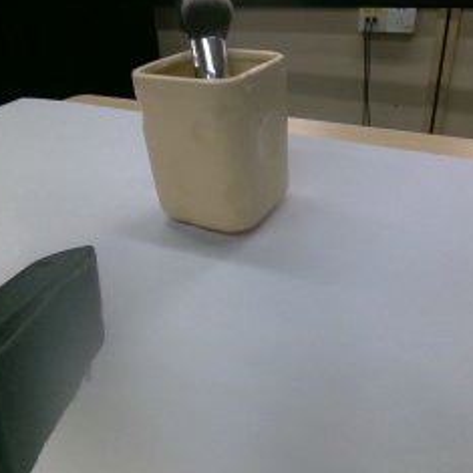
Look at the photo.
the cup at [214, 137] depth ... 26.3cm
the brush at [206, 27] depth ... 30.2cm
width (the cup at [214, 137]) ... 9.5cm
